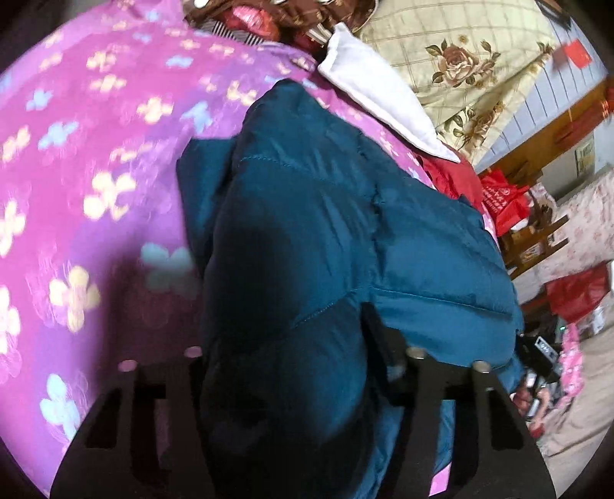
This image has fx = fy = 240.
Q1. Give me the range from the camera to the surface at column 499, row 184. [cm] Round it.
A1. 101 centimetres

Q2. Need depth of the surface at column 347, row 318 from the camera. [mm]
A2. 99 millimetres

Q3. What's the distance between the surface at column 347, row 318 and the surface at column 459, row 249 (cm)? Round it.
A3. 13 centimetres

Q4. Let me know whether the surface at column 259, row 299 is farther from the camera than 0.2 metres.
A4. no

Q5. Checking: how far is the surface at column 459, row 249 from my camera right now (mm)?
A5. 162 millimetres

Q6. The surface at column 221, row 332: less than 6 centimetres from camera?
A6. no

